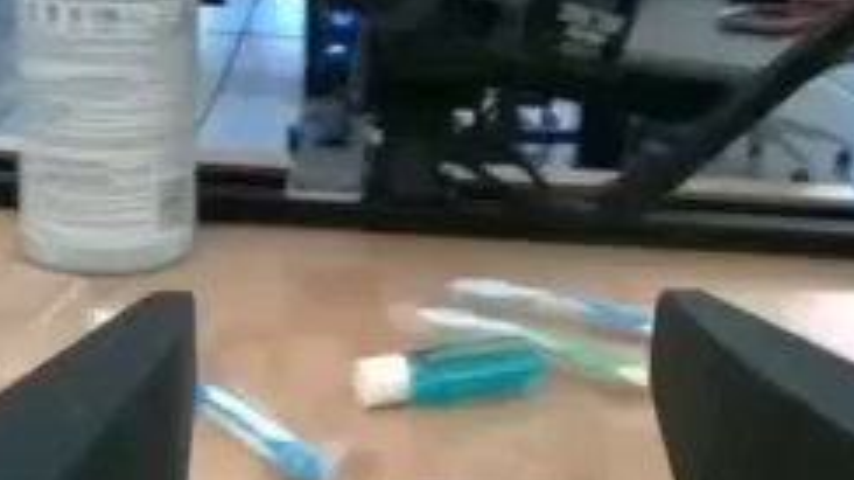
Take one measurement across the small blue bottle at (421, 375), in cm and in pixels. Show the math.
Real size: about 9.3 cm
Endpoints: (354, 383), (541, 362)
Size in the image = sqrt((541 - 354)^2 + (383 - 362)^2) = 188 px
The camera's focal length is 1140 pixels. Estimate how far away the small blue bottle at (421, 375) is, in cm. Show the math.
Depth = focal length * real size / size in the image = 1140 * 9.3 / 188 = 56.4 cm
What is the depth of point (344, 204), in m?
0.750
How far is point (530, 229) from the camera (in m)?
0.743
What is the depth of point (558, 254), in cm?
72.1
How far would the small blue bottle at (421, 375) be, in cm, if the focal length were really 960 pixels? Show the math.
Depth = focal length * real size / size in the image = 960 * 9.3 / 188 = 47.5 cm
